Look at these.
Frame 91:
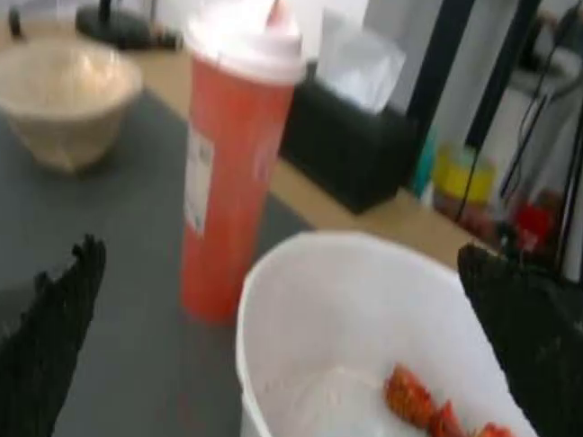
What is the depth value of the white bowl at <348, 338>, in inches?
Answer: It's 14.5 inches away.
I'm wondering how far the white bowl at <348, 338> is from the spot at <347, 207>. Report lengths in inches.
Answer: 10.6 inches or so.
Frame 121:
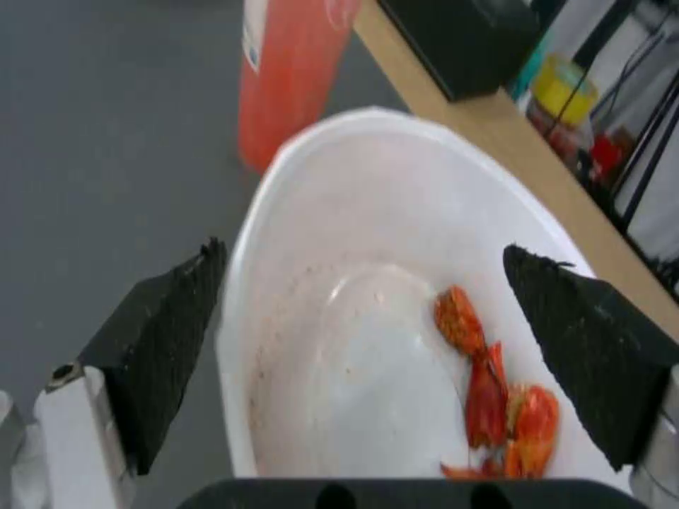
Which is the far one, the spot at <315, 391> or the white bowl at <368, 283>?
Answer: The white bowl at <368, 283> is the more distant one.
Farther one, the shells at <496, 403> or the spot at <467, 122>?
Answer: The spot at <467, 122> is further away.
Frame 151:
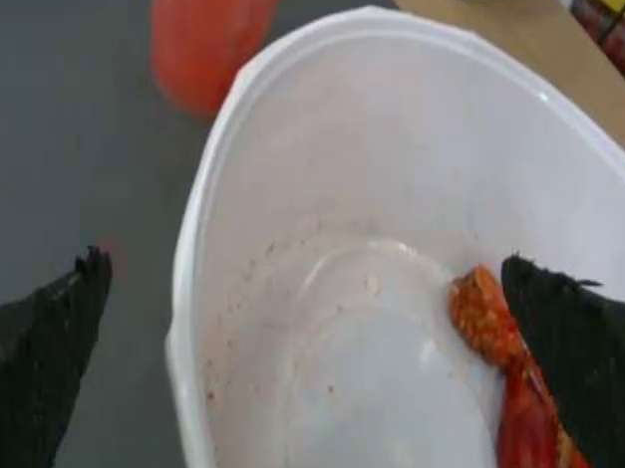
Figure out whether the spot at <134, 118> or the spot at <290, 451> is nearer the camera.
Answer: It looks like the spot at <290, 451> is nearer.
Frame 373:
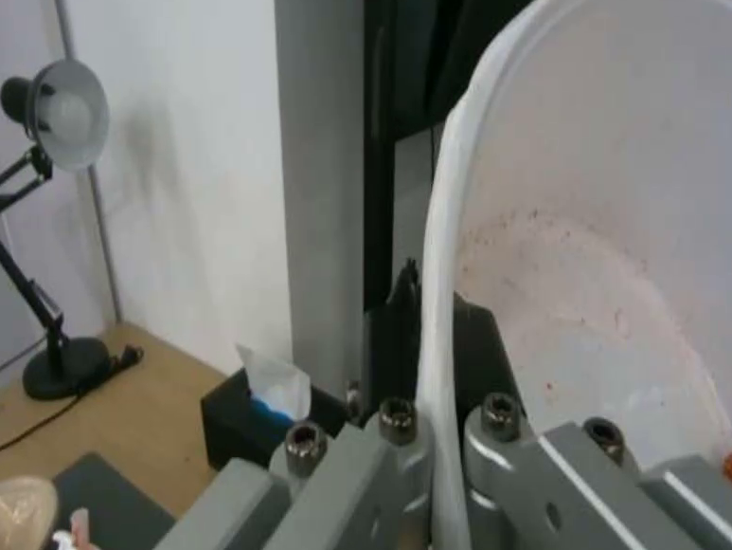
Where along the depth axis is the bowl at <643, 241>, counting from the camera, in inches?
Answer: Roughly 8.2 inches from the viewpoint.
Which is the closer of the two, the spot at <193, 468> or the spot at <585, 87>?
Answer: It's the spot at <585, 87>.
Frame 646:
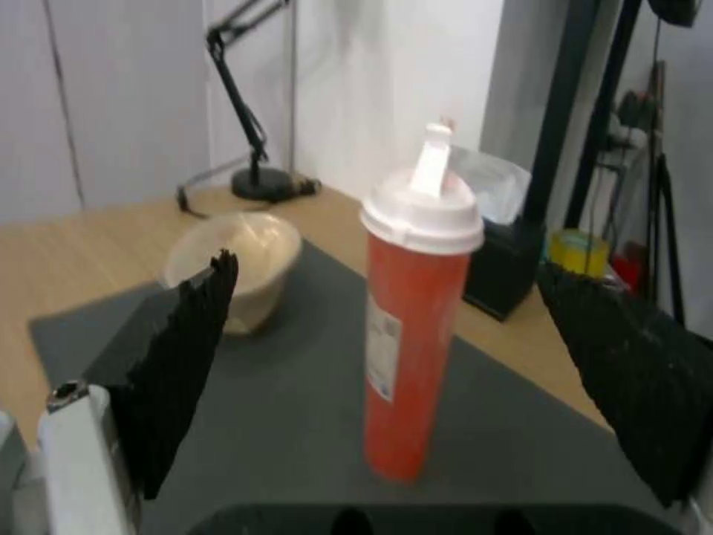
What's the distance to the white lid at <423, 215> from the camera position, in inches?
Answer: It's roughly 9.3 inches from the lens.
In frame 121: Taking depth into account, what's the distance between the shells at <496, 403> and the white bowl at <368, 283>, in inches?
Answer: Roughly 4.2 inches.
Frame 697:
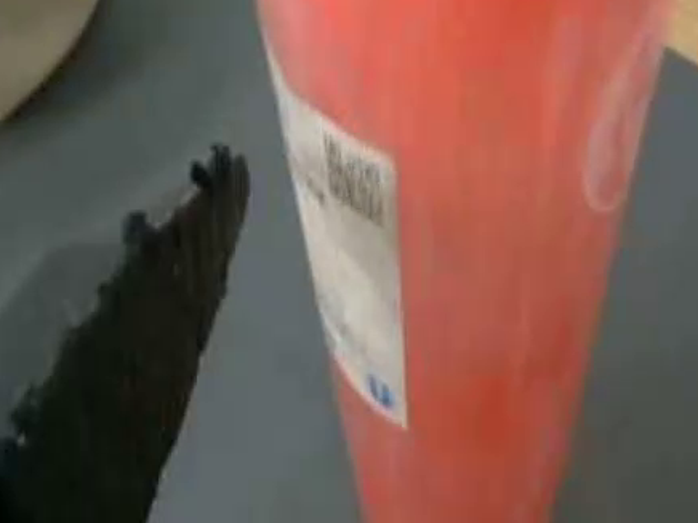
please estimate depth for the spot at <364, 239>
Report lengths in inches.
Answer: That's 5.2 inches.
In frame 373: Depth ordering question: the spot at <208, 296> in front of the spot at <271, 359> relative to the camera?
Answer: no
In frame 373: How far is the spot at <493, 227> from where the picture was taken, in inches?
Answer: The camera is 7.7 inches from the spot at <493, 227>.
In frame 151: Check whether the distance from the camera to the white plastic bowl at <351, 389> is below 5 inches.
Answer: no
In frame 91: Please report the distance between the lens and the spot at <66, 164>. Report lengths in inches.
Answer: About 18.2 inches from the camera.
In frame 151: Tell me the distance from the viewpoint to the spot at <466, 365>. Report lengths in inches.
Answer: It's 10.1 inches away.
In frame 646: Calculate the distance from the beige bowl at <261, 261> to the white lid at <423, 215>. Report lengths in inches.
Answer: I'd say 13.8 inches.
